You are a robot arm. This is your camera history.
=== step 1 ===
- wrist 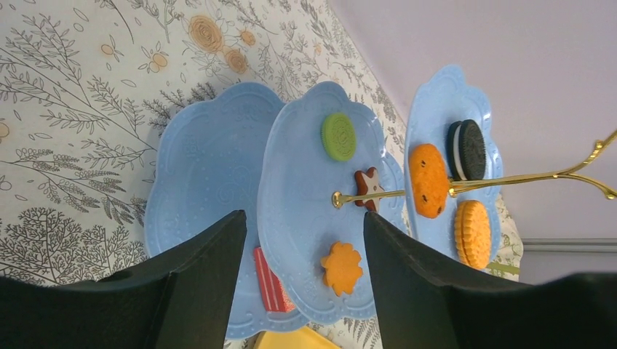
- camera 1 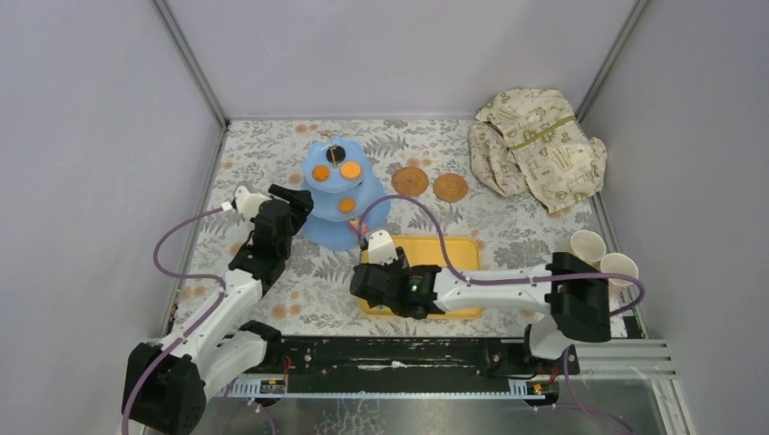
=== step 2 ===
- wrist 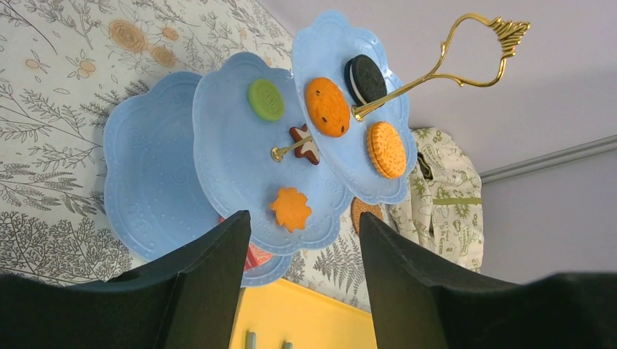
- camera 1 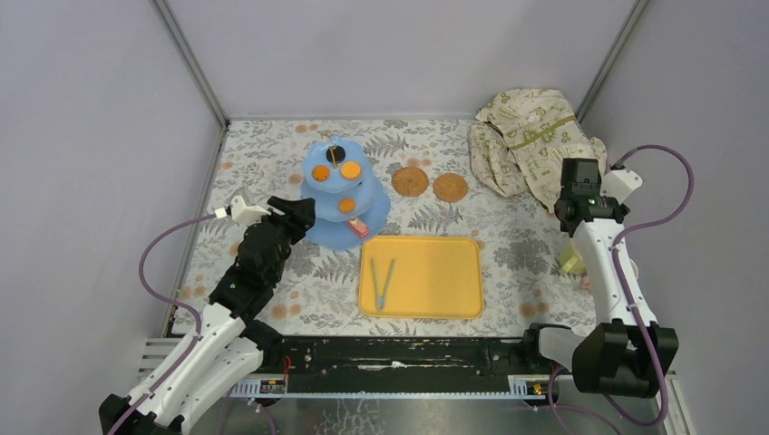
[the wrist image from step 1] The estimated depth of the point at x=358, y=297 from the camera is 26.1 cm.
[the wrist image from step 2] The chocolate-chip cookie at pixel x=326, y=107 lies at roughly 21.3 cm from the camera.
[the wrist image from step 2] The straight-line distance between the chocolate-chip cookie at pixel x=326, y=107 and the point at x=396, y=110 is 10.8 cm.
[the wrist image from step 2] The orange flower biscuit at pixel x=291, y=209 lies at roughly 28.9 cm from the camera.
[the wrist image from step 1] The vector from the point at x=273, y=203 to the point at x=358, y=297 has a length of 11.4 cm.
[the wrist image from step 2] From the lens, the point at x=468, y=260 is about 76.2 cm away.
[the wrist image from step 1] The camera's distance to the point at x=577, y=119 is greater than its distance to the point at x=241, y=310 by 23.4 cm.
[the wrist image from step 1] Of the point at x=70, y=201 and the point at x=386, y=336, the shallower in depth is the point at x=386, y=336.
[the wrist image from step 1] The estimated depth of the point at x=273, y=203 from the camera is 21.7 cm.
